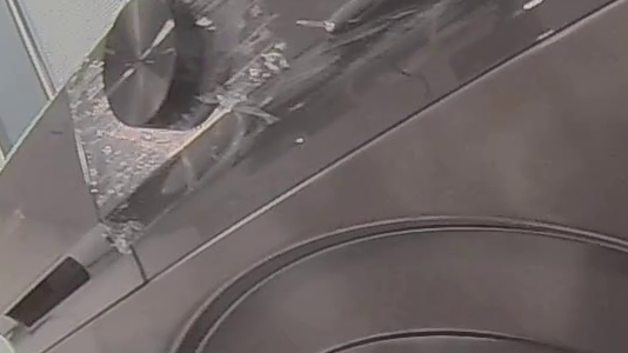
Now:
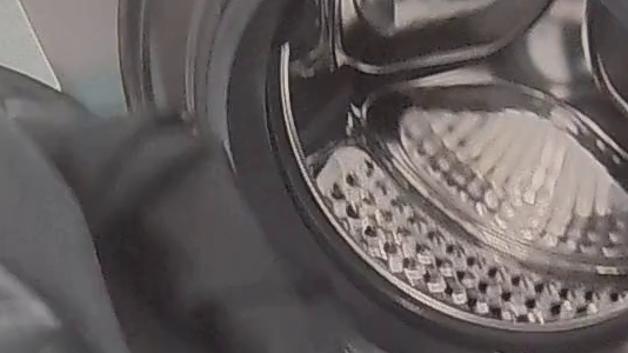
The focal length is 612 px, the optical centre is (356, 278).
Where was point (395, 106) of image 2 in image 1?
out of view
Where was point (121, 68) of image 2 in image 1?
out of view
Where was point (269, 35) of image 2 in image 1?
out of view
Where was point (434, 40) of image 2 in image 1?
out of view
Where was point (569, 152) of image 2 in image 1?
out of view
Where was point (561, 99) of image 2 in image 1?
out of view
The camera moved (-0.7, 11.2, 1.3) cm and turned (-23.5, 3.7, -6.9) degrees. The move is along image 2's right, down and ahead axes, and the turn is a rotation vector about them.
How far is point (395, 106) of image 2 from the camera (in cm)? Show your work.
Match in image 1: out of view, so can't triangulate
Estimated depth: about 67.0 cm
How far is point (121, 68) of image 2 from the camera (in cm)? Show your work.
Match in image 1: out of view, so can't triangulate
Estimated depth: about 39.7 cm
